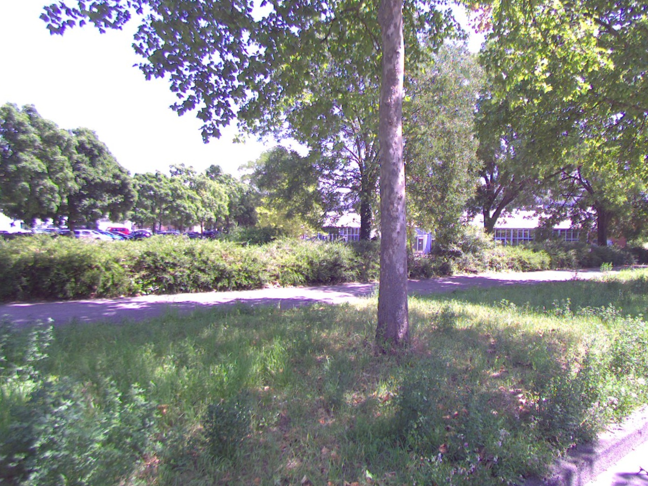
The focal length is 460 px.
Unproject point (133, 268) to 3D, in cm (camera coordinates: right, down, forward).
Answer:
(-444, 59, 1120)

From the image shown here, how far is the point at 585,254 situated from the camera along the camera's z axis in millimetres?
24990

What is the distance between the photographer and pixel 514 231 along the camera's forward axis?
213ft

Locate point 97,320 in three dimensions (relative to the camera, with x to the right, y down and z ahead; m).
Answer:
(-3.28, 1.09, 7.00)

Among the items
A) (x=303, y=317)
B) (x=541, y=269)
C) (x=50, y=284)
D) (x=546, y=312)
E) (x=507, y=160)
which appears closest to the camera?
(x=303, y=317)

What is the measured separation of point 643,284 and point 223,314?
450 inches

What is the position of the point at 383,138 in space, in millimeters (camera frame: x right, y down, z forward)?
(739, -1228, 5572)

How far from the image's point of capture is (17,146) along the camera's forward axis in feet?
99.1

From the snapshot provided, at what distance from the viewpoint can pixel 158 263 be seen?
1121cm

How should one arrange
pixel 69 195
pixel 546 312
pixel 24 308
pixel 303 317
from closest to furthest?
pixel 303 317
pixel 546 312
pixel 24 308
pixel 69 195

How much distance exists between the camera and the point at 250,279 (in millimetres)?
12417

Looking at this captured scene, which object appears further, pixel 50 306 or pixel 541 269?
pixel 541 269

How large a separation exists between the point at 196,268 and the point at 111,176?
31.7 metres

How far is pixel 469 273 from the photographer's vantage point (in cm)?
1834

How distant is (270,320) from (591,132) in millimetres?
14592

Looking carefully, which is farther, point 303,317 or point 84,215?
point 84,215

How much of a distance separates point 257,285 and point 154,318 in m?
5.45

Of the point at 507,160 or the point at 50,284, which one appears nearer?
the point at 50,284

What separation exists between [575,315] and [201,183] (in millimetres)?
62733

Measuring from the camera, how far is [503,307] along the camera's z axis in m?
8.30

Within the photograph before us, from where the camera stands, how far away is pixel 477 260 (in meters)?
19.1

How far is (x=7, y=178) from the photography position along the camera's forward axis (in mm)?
31624

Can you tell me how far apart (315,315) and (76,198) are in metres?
37.2
